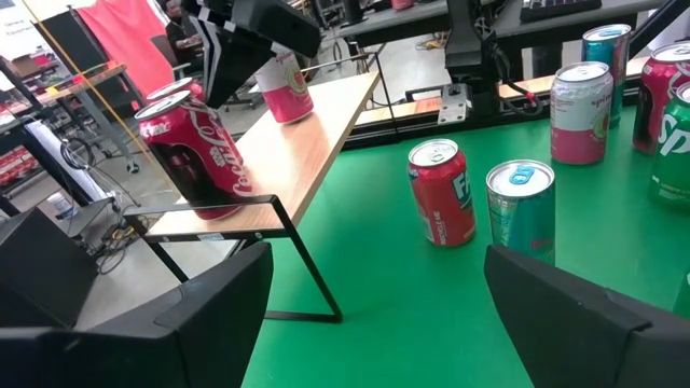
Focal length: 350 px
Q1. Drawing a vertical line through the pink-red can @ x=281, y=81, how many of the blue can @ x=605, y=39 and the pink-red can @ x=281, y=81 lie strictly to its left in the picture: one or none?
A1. none

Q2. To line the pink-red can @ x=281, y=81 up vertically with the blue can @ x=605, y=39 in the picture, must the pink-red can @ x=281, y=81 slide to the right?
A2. yes

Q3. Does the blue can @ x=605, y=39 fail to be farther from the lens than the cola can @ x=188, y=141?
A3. no

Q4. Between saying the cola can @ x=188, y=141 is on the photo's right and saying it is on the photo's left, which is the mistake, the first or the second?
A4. the first

